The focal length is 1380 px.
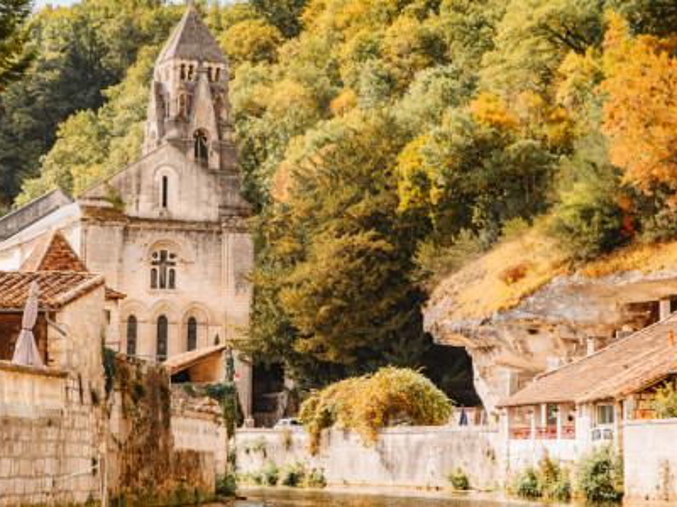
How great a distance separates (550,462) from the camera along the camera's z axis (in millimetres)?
36547

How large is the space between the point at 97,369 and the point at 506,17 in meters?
41.4

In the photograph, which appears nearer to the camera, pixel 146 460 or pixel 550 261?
pixel 146 460

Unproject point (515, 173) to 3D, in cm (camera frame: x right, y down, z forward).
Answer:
(688, -313, 5398)

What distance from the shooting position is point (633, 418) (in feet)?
106

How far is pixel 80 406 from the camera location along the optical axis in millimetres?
25417

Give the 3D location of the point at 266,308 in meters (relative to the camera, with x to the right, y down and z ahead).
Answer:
(-3.37, 2.58, 64.70)

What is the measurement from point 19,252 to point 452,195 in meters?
26.5

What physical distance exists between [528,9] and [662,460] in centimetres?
3366

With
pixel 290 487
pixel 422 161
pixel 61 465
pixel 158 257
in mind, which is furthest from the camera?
pixel 158 257

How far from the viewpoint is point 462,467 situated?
4179 cm

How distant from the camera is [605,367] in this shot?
3795 centimetres

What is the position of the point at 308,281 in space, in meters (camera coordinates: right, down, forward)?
(-1.29, 1.22, 60.24)

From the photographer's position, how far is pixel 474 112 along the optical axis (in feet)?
181

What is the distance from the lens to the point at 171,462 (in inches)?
1281

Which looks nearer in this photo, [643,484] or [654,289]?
[643,484]

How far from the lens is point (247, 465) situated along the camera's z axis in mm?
53101

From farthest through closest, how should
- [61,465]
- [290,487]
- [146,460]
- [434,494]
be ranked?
[290,487], [434,494], [146,460], [61,465]

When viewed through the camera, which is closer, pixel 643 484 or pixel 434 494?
pixel 643 484

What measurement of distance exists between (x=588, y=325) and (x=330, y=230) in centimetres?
1704

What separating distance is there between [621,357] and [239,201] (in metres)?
36.6

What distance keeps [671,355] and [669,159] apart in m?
8.74

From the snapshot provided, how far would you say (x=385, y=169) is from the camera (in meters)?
62.1
